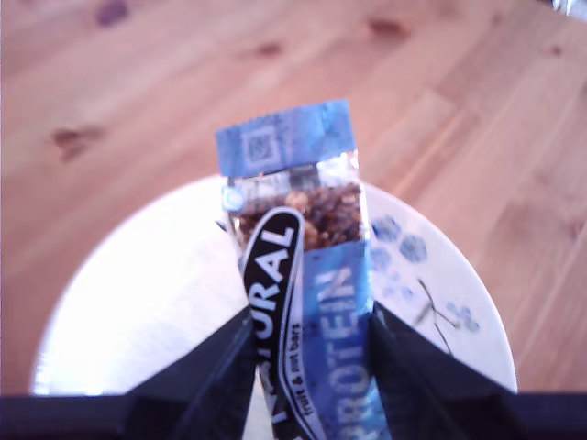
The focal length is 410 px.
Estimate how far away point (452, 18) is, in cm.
38.3
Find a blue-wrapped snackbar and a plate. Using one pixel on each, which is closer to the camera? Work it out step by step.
Blue-wrapped snackbar: pixel (292, 192), depth ~ 11.8 cm
Plate: pixel (160, 284), depth ~ 20.7 cm
Depths: 11.8 < 20.7
Closer: blue-wrapped snackbar
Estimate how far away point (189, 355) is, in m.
0.097
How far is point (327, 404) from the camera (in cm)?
11.9
